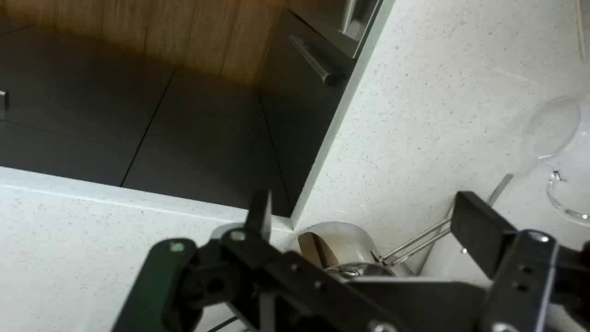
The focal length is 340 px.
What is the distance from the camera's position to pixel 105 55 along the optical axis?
3.345 feet

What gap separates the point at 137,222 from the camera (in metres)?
0.476

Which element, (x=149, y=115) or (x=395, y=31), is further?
(x=149, y=115)

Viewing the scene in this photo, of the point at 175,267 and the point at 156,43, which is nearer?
the point at 175,267

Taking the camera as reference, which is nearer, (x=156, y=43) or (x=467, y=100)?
(x=467, y=100)

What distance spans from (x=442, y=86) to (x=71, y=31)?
3.825ft

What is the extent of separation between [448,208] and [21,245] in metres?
0.641

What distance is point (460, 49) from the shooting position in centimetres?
43.1

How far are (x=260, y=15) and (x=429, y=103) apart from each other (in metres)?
0.894

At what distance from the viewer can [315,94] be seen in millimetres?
646

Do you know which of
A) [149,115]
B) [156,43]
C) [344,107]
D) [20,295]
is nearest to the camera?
[344,107]

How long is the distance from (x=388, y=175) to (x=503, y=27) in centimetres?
24.0

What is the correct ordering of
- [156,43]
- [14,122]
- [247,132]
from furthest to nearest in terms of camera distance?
[156,43]
[247,132]
[14,122]

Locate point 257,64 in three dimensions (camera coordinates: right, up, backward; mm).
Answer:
(-144, 378, -1247)

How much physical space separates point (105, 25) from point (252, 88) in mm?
509

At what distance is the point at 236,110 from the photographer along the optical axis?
3.212 feet

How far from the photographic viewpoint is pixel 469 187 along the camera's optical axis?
0.557 metres

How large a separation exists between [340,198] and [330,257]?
9.5cm

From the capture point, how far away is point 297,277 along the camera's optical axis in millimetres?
88

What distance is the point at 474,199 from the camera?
146 mm

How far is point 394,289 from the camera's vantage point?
93 millimetres

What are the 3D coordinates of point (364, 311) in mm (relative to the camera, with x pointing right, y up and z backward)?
(15, -32, -74)

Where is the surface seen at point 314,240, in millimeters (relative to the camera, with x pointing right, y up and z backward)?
(27, -110, -510)
